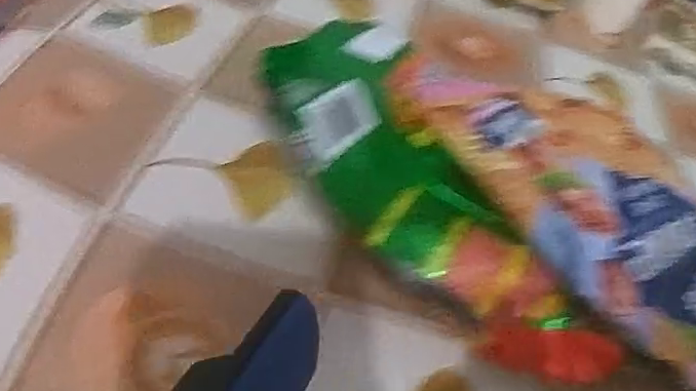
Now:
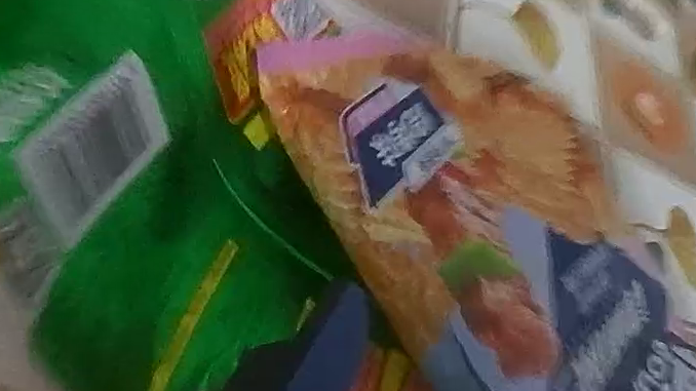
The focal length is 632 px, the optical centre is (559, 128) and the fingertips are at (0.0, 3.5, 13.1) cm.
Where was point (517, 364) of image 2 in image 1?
[587, 226]
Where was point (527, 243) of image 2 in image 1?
[593, 173]
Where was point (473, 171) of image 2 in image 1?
[557, 139]
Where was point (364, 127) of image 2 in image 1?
[482, 119]
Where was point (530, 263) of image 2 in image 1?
[596, 182]
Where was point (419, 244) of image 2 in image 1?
[520, 169]
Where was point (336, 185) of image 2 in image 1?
[467, 146]
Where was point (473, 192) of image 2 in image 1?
[557, 148]
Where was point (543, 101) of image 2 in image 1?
[604, 110]
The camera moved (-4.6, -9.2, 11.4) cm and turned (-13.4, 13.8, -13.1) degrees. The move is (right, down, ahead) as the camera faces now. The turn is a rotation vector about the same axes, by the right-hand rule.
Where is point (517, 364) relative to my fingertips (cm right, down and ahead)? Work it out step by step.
Same point in image 1: (587, 226)
Lens distortion: small
Corrected for the turn = (587, 226) rotated by (13.4, -13.8, 13.1) degrees = (428, 65)
Shift in y = 65 - 364 = -299 px
Pixels from centre = 65 - 128 = -63 px
Depth = (focal length * move down - pixels from centre * move ahead) / shift = (632 * (-9.2) - (-63) * 11.4) / (-299) = (-5814.4 - (-718.2)) / (-299) = -5096.2 / (-299) = 17.0 cm
Right of the camera: about -1.2 cm
Down from the camera: about 6.7 cm
From the fingertips = (right, down, depth) - fingertips = (-1.2, 6.7, 17.0) - (0.0, 3.5, 13.1) = (-1.2, 3.2, 3.9) cm
Between the fingers? no
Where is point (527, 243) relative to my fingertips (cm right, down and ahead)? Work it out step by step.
Same point in image 1: (593, 173)
Lens distortion: small
Corrected for the turn = (593, 173) rotated by (13.4, -13.8, 13.1) degrees = (445, 13)
Shift in y = 13 - 243 = -230 px
Pixels from centre = 13 - 128 = -115 px
Depth = (focal length * move down - pixels from centre * move ahead) / shift = (632 * (-9.2) - (-115) * 11.4) / (-230) = (-5814.4 - (-1311)) / (-230) = -4503.4 / (-230) = 19.6 cm
Right of the camera = (x - centre x) * depth / focal length = (527 - 559) * 19.6 / 632 = -1.0 cm
Down from the camera = (y - centre y) * depth / focal length = (243 - 128) * 19.6 / 632 = 3.6 cm
From the fingertips = (right, down, depth) - fingertips = (-1.0, 3.6, 19.6) - (0.0, 3.5, 13.1) = (-1.0, 0.1, 6.5) cm
Between the fingers? no
